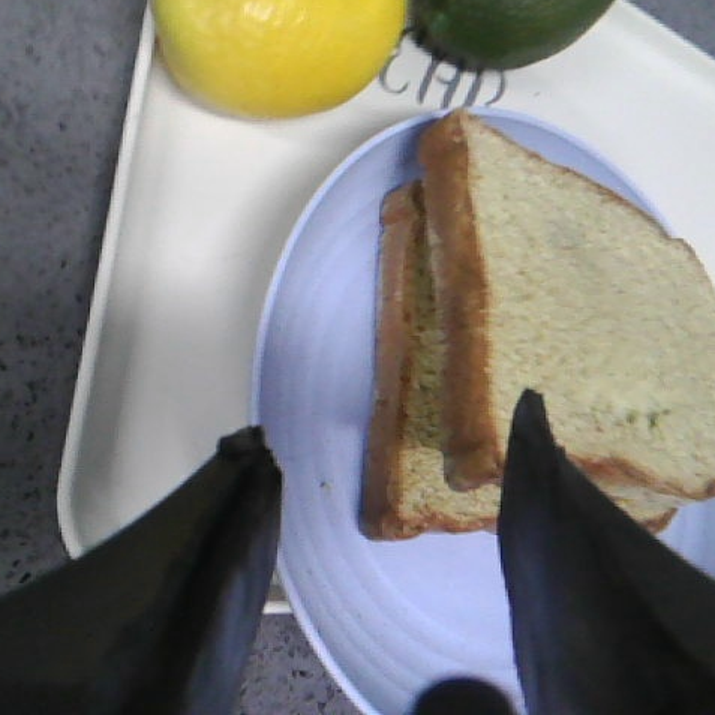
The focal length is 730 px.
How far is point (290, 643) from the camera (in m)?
0.229
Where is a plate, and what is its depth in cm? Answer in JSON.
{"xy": [402, 616], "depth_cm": 23.0}
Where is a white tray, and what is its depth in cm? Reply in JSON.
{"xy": [213, 189], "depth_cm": 23.2}
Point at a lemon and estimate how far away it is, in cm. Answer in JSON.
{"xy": [263, 56], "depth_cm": 20.0}
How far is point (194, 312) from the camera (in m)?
0.224
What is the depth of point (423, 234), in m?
0.237
